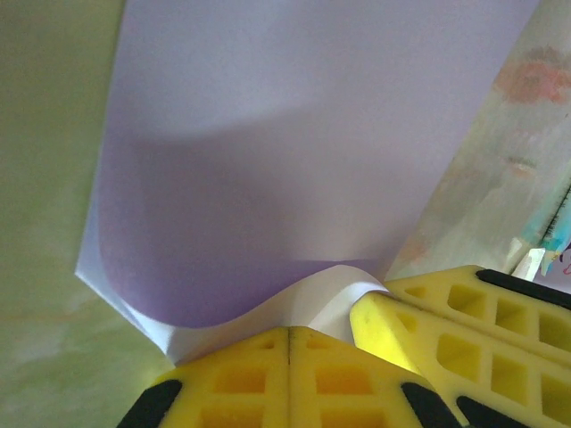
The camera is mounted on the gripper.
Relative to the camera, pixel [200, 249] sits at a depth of 6.3 cm.
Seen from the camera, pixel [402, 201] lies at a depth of 11.1 cm.
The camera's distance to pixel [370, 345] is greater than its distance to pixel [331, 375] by 3.0 cm.
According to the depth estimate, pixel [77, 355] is 5.4 cm from the camera.
